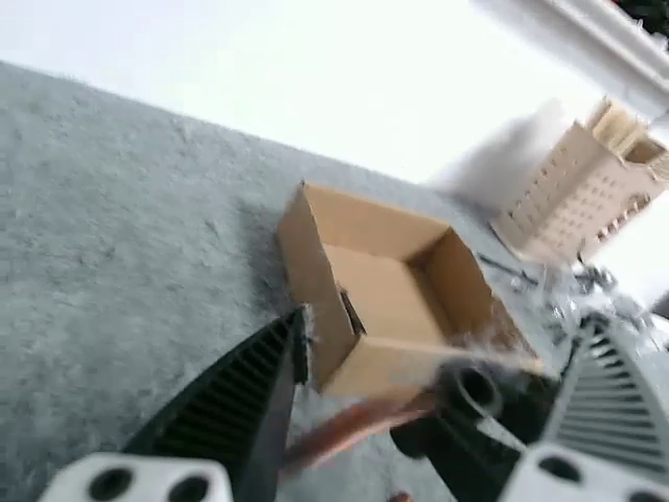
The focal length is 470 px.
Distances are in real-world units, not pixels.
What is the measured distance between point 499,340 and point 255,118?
314 mm

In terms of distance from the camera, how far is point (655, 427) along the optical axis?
0.086 metres

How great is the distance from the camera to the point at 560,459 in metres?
0.077

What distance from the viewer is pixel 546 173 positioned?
0.579 metres

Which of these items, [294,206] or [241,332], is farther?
[294,206]

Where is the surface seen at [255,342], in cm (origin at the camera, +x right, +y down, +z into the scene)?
(-1.9, 2.1, 11.2)

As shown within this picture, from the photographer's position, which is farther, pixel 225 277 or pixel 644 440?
pixel 225 277

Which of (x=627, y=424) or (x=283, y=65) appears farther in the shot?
(x=283, y=65)

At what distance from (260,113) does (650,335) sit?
517 mm

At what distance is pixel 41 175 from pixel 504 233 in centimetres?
51.5

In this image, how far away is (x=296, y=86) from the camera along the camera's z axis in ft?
1.547

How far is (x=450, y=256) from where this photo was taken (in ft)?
1.371

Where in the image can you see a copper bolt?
(350, 424)

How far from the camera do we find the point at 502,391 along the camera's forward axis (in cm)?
14.2

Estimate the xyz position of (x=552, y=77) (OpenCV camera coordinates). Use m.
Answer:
(0.261, -0.209, 0.568)

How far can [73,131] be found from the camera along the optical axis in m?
0.349

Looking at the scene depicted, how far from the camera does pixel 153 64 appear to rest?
41.6cm

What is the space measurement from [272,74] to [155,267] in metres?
0.252
